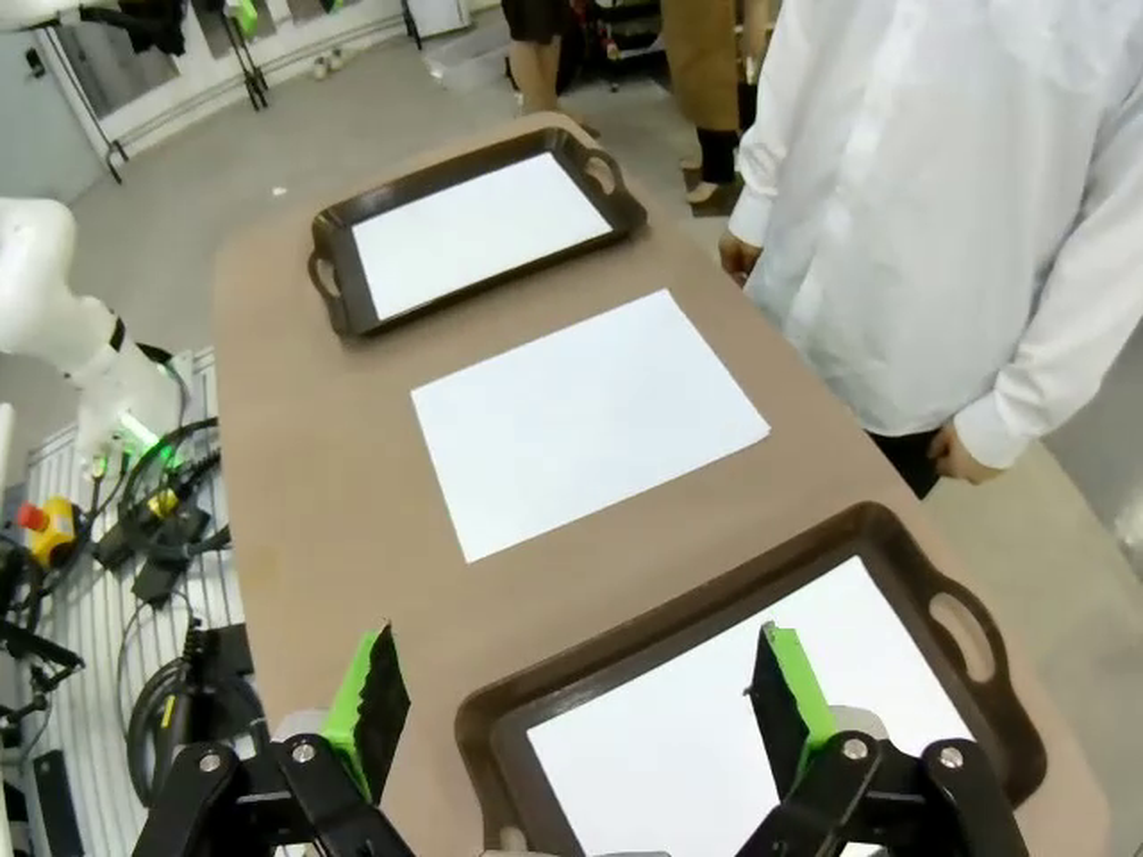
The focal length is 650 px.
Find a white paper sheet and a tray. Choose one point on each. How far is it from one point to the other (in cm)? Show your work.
White paper sheet: at (613, 406), depth: about 61.4 cm
Tray: at (334, 259), depth: about 78.8 cm
Gap across the image: about 41.2 cm
Depth gap = 78.8 - 61.4 = 17.4 cm
Straight-line distance = sqrt(gap across the image^2 + depth gap^2) = sqrt(41.2^2 + 17.4^2) = 44.7 cm
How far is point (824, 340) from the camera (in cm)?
68.8
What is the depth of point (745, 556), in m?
0.517
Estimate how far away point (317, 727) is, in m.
0.099
